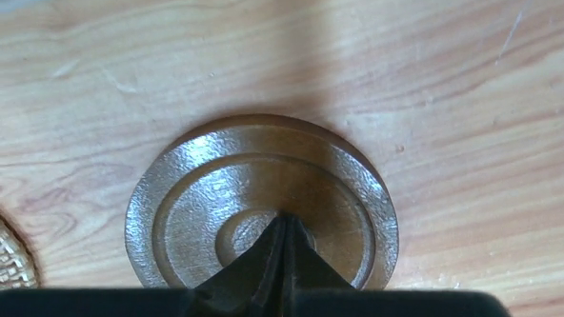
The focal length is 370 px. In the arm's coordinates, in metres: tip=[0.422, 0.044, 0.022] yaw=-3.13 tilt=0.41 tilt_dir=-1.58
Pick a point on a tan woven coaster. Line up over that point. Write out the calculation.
Tan woven coaster: at (17, 271)
Going straight down, the gripper lands at: (286, 219)
Error right in the picture ≈ -0.117 m
Error up in the picture ≈ -0.024 m
Picture right, in the arm's axes = (cos(yaw), sin(yaw)) = (cos(-3.13), sin(-3.13)) = (-1.000, -0.012)
Picture up, in the arm's axes = (-sin(yaw), cos(yaw)) = (0.012, -1.000)
Move = error right × picture right + error up × picture up = -0.117 × (-1.000, -0.012) + (-0.024) × (0.012, -1.000) = (0.117, 0.025) m
Target = tip + move = (0.422, 0.044) + (0.117, 0.025) = (0.539, 0.069) m
Distance to move = √(0.117² + 0.025²) = 0.120 m
Already lined up (within 0.02 m)? 0.120 ≥ 0.02, so no
